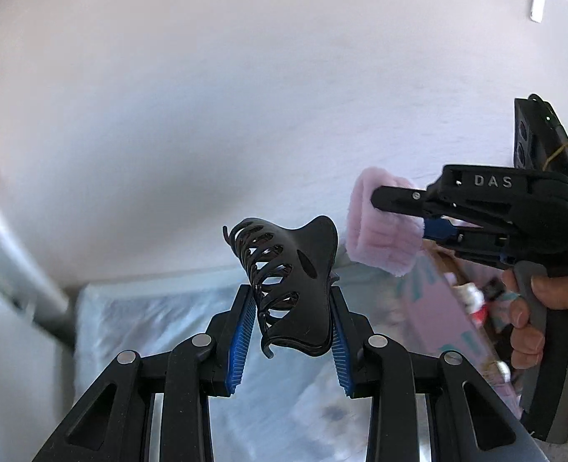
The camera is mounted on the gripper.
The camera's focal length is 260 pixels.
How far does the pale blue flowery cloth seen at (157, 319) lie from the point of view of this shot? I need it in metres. 0.304 metres
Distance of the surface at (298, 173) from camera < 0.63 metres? yes
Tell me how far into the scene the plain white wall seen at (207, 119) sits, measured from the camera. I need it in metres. 0.190 metres
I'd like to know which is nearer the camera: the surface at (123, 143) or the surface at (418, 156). the surface at (123, 143)
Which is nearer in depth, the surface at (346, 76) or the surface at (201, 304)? the surface at (346, 76)
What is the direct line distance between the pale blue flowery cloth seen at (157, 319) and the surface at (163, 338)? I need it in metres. 0.031 metres
